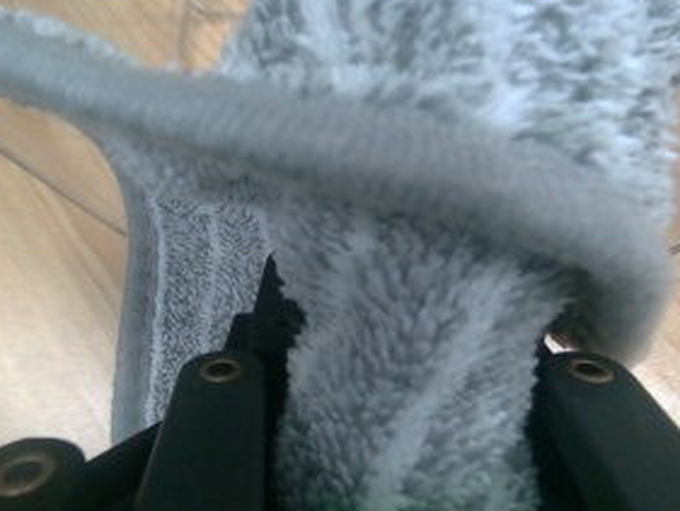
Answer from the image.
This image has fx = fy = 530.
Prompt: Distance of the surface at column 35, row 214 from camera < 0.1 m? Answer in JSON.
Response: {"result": false}

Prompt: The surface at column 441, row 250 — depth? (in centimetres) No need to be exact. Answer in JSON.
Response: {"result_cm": 7}

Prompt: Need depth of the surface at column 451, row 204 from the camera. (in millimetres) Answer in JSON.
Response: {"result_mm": 65}

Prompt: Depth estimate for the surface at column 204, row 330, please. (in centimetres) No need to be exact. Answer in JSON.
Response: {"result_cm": 15}

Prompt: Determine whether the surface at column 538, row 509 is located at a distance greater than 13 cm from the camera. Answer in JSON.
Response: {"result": false}

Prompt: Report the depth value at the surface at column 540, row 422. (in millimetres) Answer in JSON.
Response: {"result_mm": 70}

